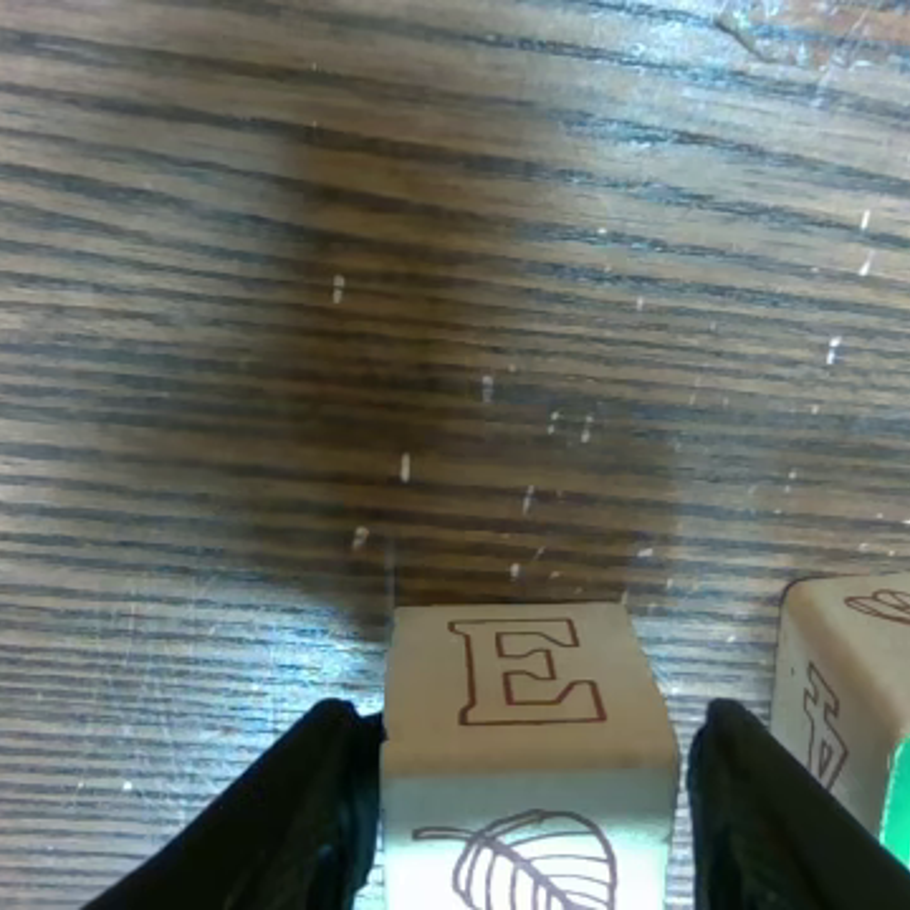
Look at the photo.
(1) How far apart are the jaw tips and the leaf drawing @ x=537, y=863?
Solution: about 1.6 cm
